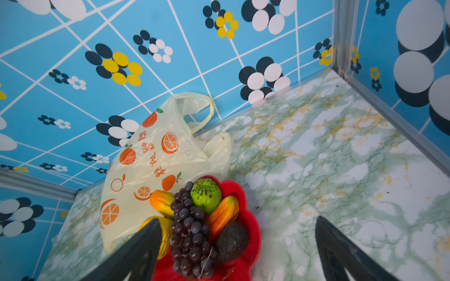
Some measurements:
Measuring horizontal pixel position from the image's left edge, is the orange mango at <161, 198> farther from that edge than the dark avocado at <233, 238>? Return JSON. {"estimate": "no"}
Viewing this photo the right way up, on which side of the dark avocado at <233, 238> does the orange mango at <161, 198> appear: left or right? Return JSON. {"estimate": "left"}
